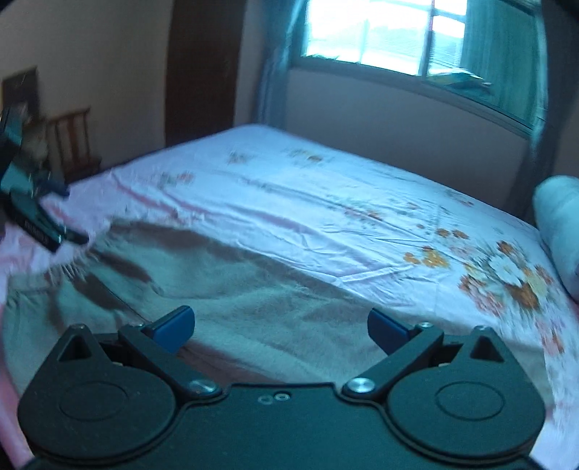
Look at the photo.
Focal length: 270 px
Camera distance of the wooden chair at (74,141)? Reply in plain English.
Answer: Depth: 142.2 centimeters.
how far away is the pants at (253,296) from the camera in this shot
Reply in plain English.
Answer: That's 37.0 centimeters.
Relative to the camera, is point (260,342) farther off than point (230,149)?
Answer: no
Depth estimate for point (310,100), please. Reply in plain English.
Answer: Roughly 144.5 centimeters from the viewpoint.
